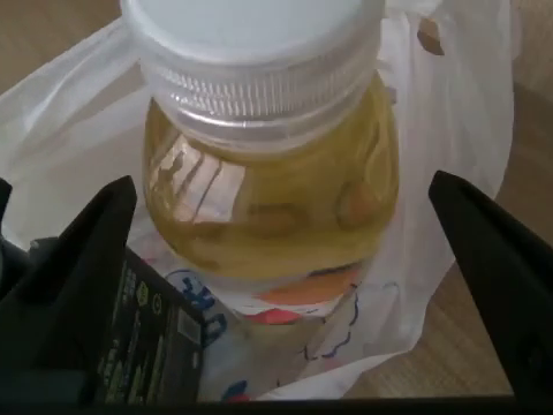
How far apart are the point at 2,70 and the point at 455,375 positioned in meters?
0.442

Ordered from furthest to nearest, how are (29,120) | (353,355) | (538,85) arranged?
(538,85) → (29,120) → (353,355)

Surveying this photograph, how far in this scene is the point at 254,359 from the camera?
185 mm

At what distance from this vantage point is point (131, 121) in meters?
0.215

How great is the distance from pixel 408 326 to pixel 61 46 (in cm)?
39.5

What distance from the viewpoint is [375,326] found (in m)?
0.168

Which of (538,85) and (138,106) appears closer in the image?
(138,106)

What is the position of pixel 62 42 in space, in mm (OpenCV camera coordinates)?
(-217, -168, 364)

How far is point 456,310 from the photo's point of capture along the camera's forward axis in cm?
20.3

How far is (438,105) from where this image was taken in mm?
179

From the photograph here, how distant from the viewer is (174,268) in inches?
8.53

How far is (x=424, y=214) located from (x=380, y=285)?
0.125 ft

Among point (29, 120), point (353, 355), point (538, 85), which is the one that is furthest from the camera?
point (538, 85)

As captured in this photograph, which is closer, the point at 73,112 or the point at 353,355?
the point at 353,355

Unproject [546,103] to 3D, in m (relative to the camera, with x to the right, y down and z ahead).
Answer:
(0.192, -0.074, 0.279)

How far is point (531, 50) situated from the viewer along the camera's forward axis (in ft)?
0.882

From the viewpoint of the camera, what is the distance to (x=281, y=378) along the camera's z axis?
17.2 cm

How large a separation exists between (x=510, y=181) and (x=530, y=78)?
90mm

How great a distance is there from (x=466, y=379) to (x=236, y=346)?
11.1 centimetres

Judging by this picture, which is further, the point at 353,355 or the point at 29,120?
the point at 29,120

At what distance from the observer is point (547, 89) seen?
275 mm

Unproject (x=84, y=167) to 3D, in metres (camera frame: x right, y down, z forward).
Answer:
(-0.114, -0.024, 0.216)

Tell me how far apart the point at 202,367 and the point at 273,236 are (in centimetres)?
12.0
